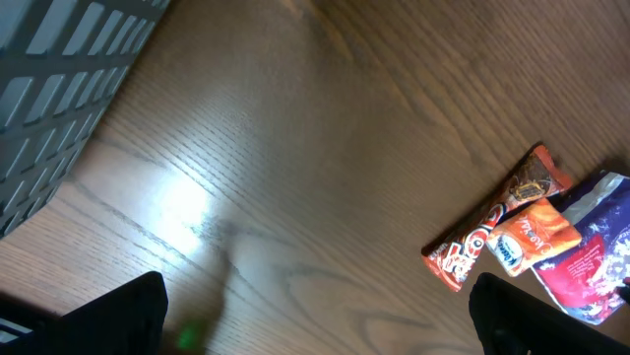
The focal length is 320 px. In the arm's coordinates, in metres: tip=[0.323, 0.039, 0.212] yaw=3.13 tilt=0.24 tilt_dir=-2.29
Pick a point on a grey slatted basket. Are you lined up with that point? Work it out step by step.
Grey slatted basket: pixel (73, 40)
Going straight down, the gripper lands at: (280, 149)
Offset right in the image ≈ -0.094 m
Offset up in the image ≈ 0.076 m
Image right, in the arm's axes = (cos(yaw), sin(yaw)) = (cos(3.13), sin(3.13)) = (-1.000, 0.012)
Image up, in the arm's axes = (-sin(yaw), cos(yaw)) = (-0.012, -1.000)
Move = offset right × image right + offset up × image up = -0.094 × (-1.000, 0.012) + 0.076 × (-0.012, -1.000) = (0.093, -0.077) m
Target = tip + move = (0.323, 0.039) + (0.093, -0.077) = (0.416, -0.038) m
Length of the move = √(0.093² + (-0.077)²) = 0.121 m
Lined up (within 0.02 m)? 0.121 ≥ 0.02, so no
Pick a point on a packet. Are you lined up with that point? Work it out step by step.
Packet: pixel (536, 181)
Going straight down, the gripper lands at: (280, 149)
Offset right in the image ≈ 0.258 m
Offset up in the image ≈ -0.031 m
Image right, in the arm's axes = (cos(yaw), sin(yaw)) = (cos(3.13), sin(3.13)) = (-1.000, 0.012)
Image up, in the arm's axes = (-sin(yaw), cos(yaw)) = (-0.012, -1.000)
Move = offset right × image right + offset up × image up = 0.258 × (-1.000, 0.012) + (-0.031) × (-0.012, -1.000) = (-0.258, 0.034) m
Target = tip + move = (0.323, 0.039) + (-0.258, 0.034) = (0.065, 0.073) m
Length of the move = √((-0.258)² + 0.034²) = 0.260 m
Lined up (within 0.02 m)? 0.260 ≥ 0.02, so no
